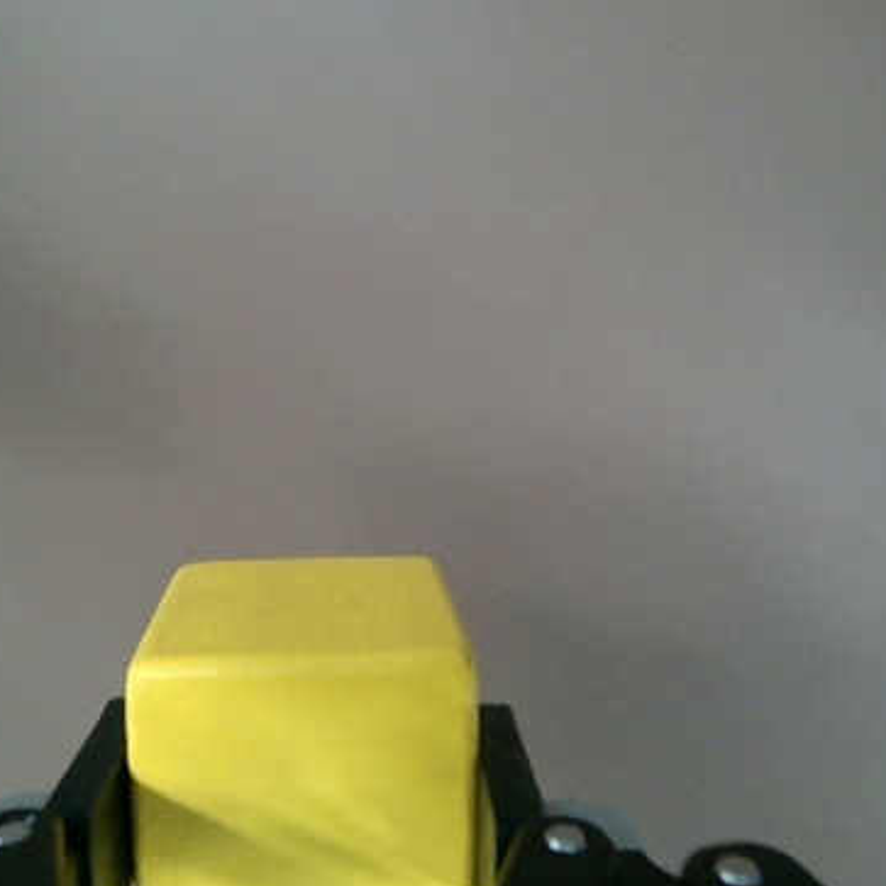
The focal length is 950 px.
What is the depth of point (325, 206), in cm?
32.8
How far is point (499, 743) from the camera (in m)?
0.139
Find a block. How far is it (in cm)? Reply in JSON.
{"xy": [301, 787], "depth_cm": 13.4}
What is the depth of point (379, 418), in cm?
34.3
